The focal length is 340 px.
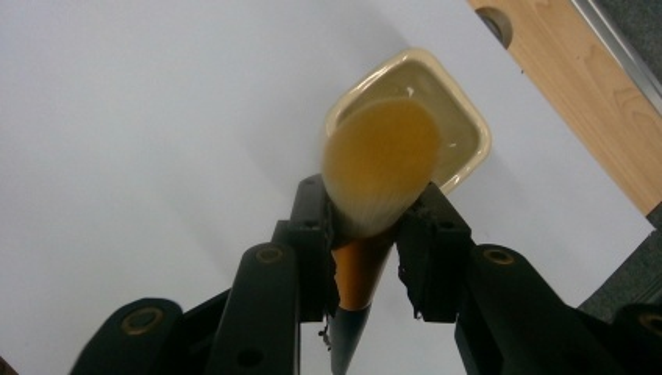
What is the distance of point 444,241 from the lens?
7.4cm

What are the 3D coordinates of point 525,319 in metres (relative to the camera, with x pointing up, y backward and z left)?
(-0.021, -0.055, -0.032)

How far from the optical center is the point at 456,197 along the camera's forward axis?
1.022 ft

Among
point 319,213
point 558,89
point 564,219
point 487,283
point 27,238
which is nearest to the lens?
point 487,283

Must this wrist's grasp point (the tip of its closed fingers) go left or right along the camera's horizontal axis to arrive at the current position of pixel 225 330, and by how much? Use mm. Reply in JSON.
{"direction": "left", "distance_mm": 25}

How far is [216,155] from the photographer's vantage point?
0.957ft

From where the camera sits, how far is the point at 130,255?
11.20 inches

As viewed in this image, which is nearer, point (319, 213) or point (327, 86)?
point (319, 213)

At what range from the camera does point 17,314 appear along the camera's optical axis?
276 millimetres

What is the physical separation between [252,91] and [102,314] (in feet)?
0.74

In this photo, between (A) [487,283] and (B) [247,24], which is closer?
(A) [487,283]

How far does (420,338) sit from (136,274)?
0.26m

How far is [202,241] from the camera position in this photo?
290 millimetres

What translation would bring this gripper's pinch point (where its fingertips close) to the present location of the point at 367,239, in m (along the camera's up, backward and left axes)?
(-0.008, 0.019, -0.001)

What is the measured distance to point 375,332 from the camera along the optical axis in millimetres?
305

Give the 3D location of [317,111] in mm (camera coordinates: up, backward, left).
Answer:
(66, -300, 11)

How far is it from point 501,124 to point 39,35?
407mm

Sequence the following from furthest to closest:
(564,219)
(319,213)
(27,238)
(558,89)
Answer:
(558,89) → (564,219) → (27,238) → (319,213)

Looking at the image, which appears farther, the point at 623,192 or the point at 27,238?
the point at 623,192

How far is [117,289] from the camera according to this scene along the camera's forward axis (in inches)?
11.15

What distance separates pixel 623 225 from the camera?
1.073 feet

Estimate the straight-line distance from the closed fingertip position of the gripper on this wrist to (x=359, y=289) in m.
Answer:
0.03

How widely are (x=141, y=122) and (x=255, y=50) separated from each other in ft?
0.38

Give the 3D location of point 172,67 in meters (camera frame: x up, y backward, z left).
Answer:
(0.102, -0.288, 0.135)

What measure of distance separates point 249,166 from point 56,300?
0.631ft

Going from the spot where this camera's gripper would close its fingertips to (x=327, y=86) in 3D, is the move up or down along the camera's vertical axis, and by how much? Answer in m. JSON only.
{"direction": "up", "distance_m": 0.095}

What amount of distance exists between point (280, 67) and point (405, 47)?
11.4 centimetres
